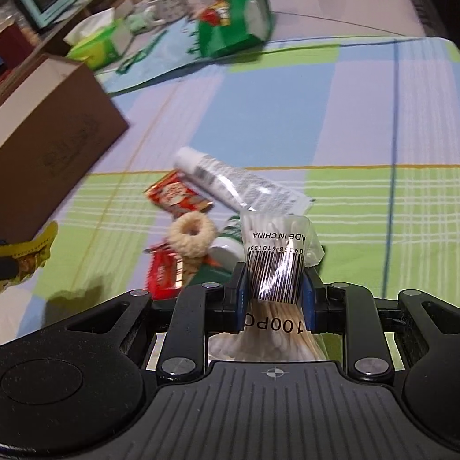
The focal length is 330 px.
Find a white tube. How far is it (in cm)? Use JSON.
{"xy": [242, 190], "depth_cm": 29.0}
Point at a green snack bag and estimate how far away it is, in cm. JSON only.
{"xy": [237, 23], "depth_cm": 40.1}
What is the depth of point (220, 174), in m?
0.299
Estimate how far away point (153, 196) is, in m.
0.319
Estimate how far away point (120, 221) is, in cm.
32.7
